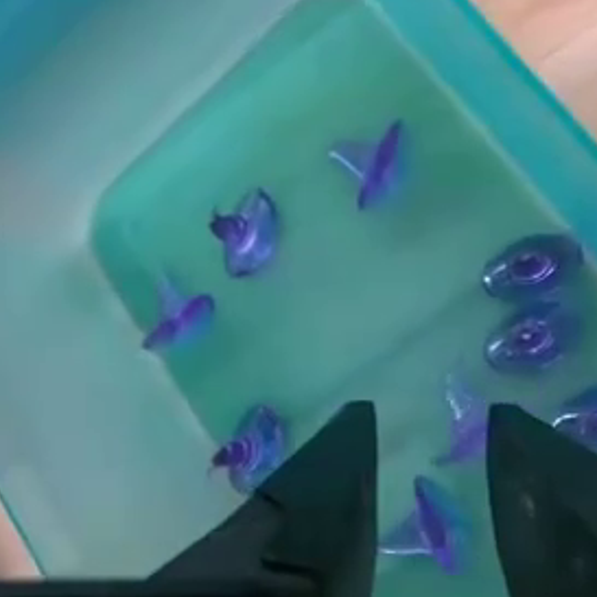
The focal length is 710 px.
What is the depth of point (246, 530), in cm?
6.6
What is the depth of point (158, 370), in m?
0.199
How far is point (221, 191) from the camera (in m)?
0.197
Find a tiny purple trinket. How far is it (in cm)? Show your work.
Pixel: (243, 228)
Endpoints: (223, 247), (278, 219)
Size in the image = √((278 - 223)² + (247 - 219)²) = 62 px
True size ≈ 1.7 cm
Depth = focal length · true size / size in the image = 710 · 1.7 / 62 = 19.5 cm
